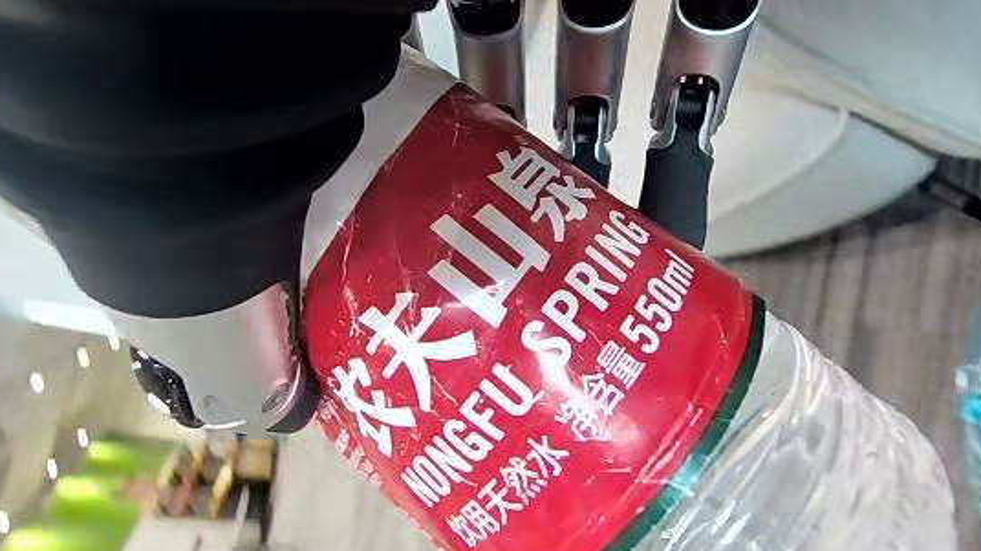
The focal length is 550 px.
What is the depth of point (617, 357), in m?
0.082
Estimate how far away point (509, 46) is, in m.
0.139
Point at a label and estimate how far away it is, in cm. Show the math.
Position in the image: (533, 361)
Edge pixels: (332, 240), (683, 488)
Apparent size = √((683 - 332)² + (488 - 240)²) = 430 px
True size ≈ 6.5 cm
Distance = focal length · true size / apparent size = 550 · 6.5 / 430 = 8.3 cm
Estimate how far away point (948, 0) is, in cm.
42.8
